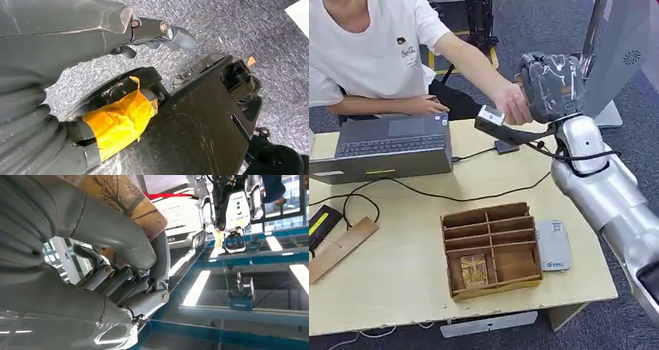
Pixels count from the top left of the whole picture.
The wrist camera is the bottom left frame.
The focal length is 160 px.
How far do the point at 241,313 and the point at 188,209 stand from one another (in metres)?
5.783

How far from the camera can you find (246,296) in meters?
1.947

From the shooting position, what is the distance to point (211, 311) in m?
2.287

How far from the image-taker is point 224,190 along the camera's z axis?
1684 millimetres

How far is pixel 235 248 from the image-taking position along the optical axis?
1848mm

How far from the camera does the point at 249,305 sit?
189.6 centimetres

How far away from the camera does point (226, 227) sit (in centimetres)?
169.7

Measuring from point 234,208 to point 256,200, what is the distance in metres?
0.322

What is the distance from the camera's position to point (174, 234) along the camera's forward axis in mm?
7674

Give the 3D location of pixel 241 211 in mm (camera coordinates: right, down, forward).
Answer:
(907, -546, 1631)

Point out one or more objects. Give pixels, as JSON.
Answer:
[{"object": "brown card", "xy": [122, 198]}]

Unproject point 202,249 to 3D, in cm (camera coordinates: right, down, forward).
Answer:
(167.5, -52.5, 557.8)

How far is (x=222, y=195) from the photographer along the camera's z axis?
169.0 cm

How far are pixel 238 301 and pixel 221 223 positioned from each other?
988 millimetres
